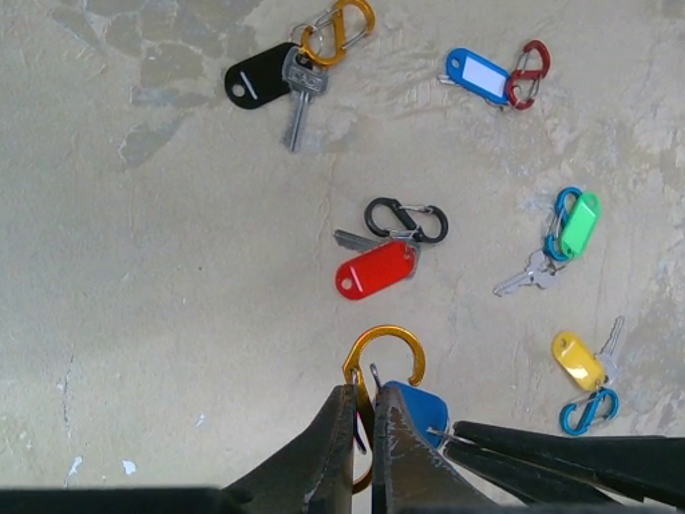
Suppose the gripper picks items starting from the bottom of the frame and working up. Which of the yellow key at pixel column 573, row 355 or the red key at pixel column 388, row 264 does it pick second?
the red key
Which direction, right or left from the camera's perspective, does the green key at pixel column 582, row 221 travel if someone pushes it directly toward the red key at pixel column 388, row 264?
left
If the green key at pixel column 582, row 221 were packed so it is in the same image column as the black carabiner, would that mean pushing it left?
yes
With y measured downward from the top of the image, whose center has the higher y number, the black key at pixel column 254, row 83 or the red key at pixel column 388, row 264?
the red key
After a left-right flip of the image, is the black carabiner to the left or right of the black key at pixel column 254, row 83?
left
